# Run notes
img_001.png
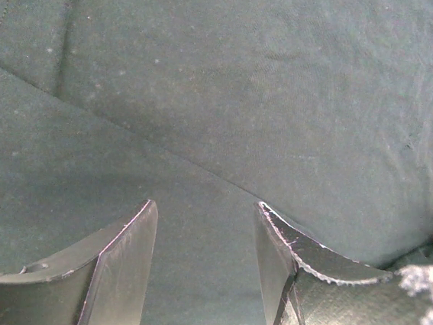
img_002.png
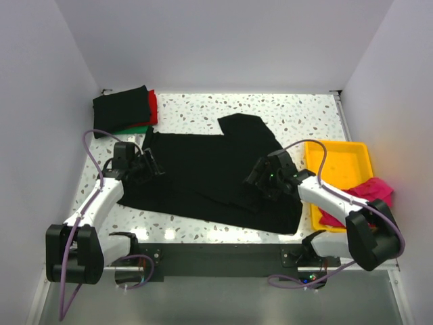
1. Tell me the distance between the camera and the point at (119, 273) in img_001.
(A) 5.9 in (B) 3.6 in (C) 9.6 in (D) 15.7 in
(B)
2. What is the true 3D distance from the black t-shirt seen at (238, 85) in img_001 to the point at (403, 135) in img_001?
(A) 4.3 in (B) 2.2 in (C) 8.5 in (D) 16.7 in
(C)
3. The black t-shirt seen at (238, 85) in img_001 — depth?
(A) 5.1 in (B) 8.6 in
(B)
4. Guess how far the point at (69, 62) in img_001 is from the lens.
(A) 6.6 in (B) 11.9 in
(A)
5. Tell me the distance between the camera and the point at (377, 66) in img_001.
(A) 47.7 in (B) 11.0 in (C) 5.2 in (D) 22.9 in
(B)
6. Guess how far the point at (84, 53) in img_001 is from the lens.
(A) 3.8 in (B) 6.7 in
(B)
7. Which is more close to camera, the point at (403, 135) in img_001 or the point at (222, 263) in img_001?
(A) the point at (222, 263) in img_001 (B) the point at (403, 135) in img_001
(A)
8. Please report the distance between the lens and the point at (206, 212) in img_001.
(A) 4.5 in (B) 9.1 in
(B)
